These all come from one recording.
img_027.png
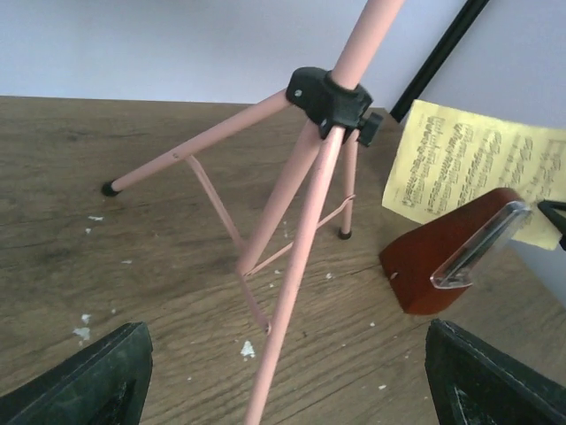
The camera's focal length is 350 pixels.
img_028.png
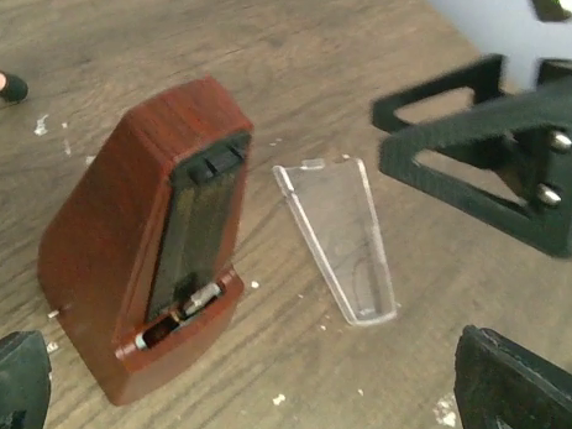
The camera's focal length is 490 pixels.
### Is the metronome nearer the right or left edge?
Left

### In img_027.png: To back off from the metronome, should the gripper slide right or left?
Left

